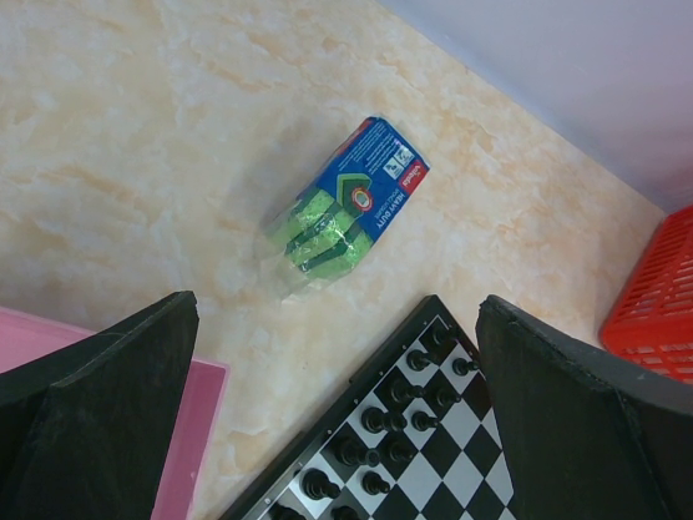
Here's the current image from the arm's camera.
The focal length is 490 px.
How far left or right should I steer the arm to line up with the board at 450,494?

right 9.6 centimeters

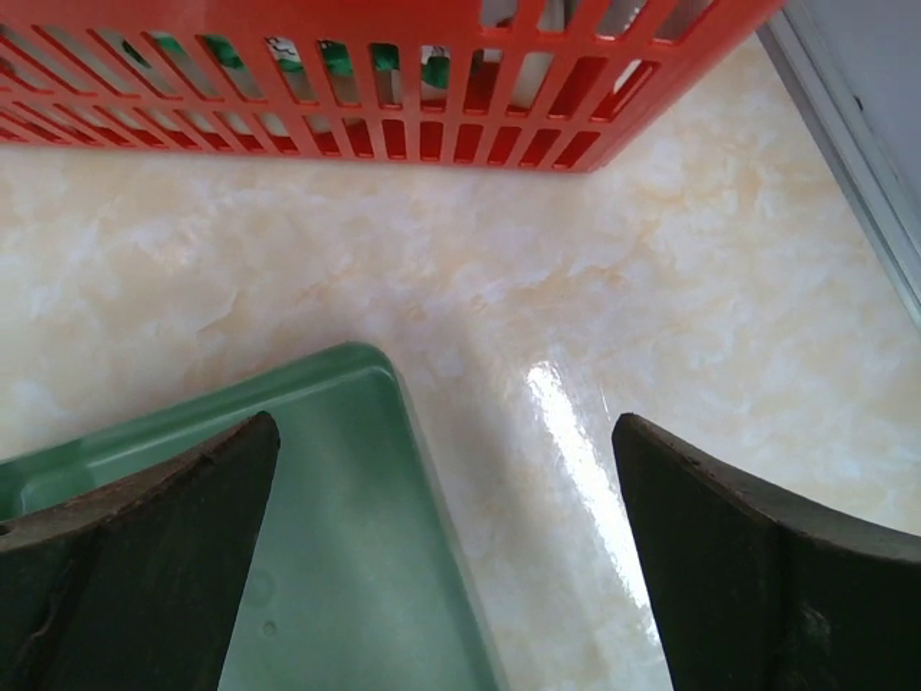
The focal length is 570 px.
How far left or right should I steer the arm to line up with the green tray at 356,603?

left 4.1 centimeters

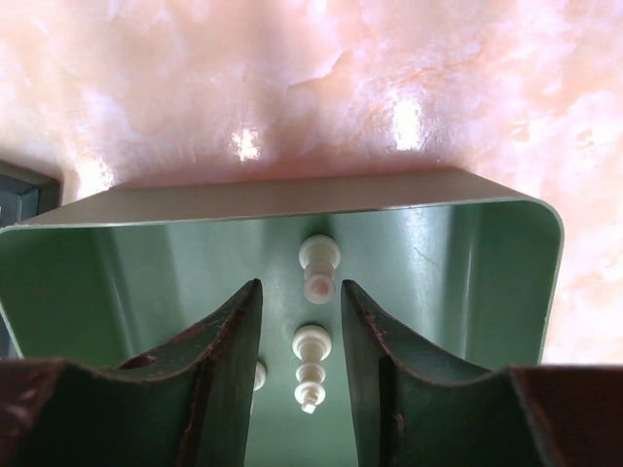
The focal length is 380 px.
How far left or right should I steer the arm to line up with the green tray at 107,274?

left 9.4 centimeters

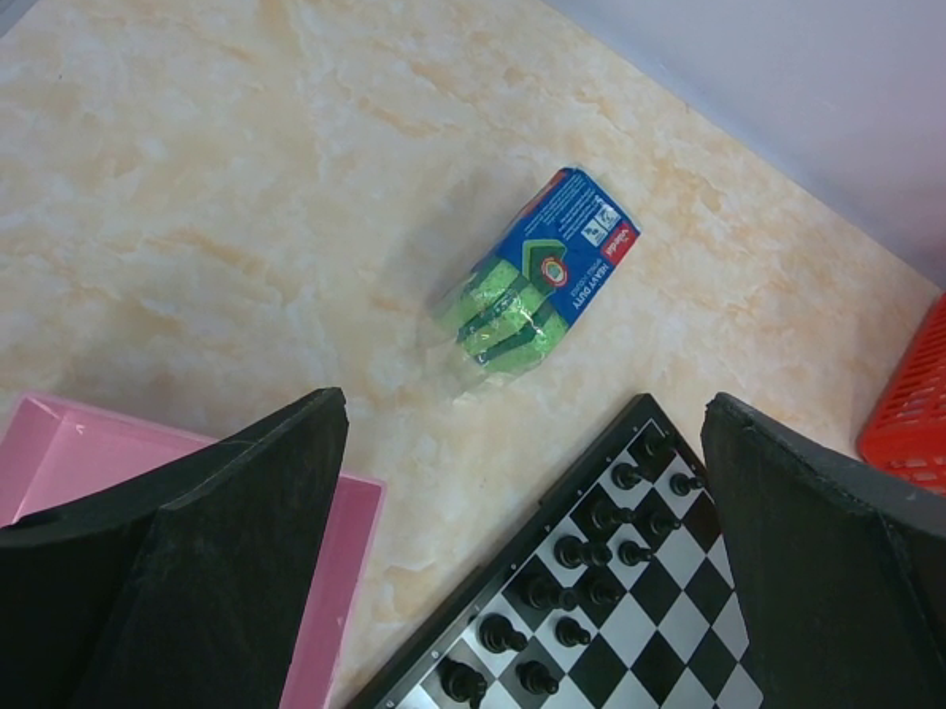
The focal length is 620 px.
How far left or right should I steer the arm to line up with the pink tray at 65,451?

left 21.4 centimeters

